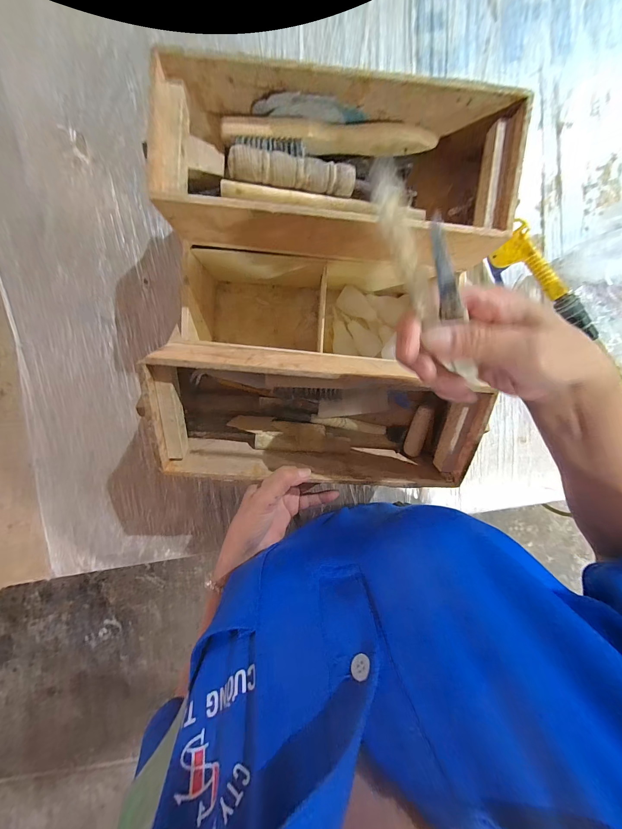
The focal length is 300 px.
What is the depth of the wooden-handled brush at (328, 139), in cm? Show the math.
Edges: (219, 133), (438, 142)
Real size across the line of sight: about 20.4 cm
Size in pixels = sqrt((438 - 219)^2 + (142 - 133)^2) = 219 px
Depth = focal length * real size / size in pixels = 300 * 20.4 / 219 = 27.9 cm
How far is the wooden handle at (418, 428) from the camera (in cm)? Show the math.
Edges: (427, 405), (408, 458)
Real size across the line of sight: about 6.6 cm
Size in pixels = sqrt((427 - 408)^2 + (458 - 405)^2) = 56 px
Depth = focal length * real size / size in pixels = 300 * 6.6 / 56 = 35.4 cm
